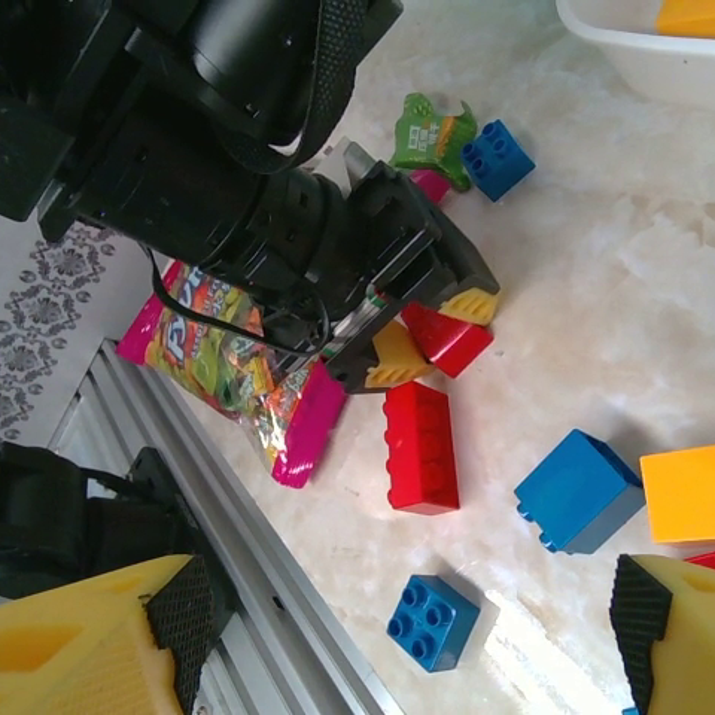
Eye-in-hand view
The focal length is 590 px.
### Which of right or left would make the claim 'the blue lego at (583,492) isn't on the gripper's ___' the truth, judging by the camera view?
Left

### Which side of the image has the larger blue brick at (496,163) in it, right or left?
Right

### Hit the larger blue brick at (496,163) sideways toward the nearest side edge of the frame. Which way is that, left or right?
Right

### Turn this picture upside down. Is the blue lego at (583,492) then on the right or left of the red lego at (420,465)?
Left

